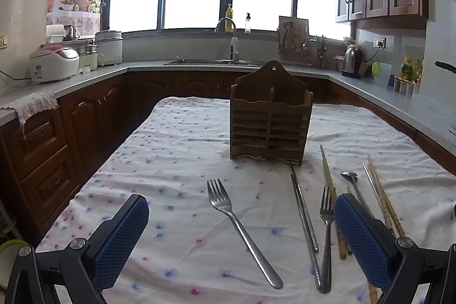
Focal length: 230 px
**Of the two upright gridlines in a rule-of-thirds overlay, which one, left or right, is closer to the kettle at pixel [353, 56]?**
right

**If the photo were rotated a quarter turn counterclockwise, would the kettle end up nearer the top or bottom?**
top

